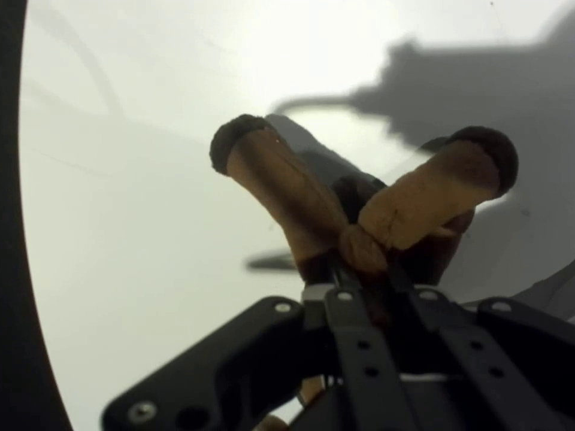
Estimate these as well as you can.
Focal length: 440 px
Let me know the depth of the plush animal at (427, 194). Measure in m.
From the lens, the plush animal at (427, 194) is about 0.147 m away.

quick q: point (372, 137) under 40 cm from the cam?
yes

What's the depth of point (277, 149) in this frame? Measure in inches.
The camera is separated from point (277, 149) by 6.5 in.

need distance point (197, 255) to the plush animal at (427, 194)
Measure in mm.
A straight line from point (197, 255) to the plush animal at (427, 194) would be 153 mm long.

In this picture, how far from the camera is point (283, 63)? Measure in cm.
Looking through the camera, point (283, 63) is about 21.7 cm away.

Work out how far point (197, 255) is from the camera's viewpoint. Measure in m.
The camera sees point (197, 255) at a depth of 0.260 m.

